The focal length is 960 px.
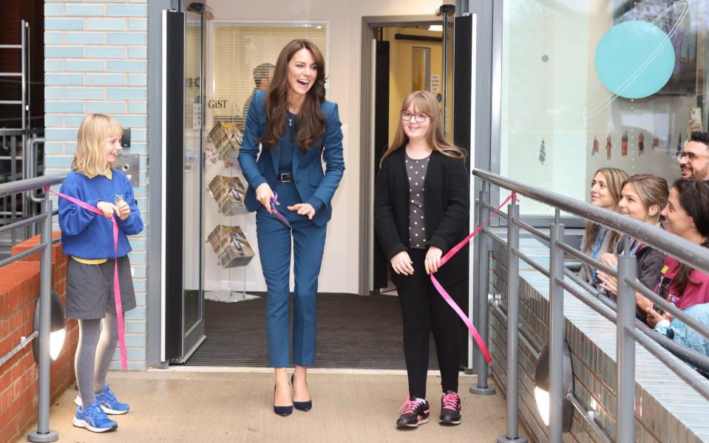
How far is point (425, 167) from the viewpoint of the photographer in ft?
12.9

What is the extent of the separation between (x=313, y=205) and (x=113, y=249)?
0.84 meters

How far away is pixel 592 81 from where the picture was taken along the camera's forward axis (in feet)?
17.3

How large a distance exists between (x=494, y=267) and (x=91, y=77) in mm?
2188

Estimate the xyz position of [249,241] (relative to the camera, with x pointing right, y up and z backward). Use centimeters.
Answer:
(-81, -15, -744)

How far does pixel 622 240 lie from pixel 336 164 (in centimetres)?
125

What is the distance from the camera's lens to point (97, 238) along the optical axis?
12.3 ft

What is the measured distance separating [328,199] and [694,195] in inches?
60.0

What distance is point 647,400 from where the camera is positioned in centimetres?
251

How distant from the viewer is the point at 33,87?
1186 cm

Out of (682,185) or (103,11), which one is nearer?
(682,185)

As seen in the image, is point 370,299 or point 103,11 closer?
point 103,11

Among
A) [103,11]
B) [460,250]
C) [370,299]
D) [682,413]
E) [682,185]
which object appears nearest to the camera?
[682,413]

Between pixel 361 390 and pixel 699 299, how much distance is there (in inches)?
71.1

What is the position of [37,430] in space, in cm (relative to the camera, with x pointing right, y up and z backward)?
(-125, -82, -379)

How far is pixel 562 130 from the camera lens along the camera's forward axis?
5277 mm

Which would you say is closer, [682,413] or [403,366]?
[682,413]

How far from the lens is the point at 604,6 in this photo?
17.3 feet

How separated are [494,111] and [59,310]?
2298 mm

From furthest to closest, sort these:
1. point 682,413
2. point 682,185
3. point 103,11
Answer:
point 103,11, point 682,185, point 682,413

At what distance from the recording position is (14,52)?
42.3ft

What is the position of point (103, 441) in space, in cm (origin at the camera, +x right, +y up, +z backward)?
(-98, -86, -373)

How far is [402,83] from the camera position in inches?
310
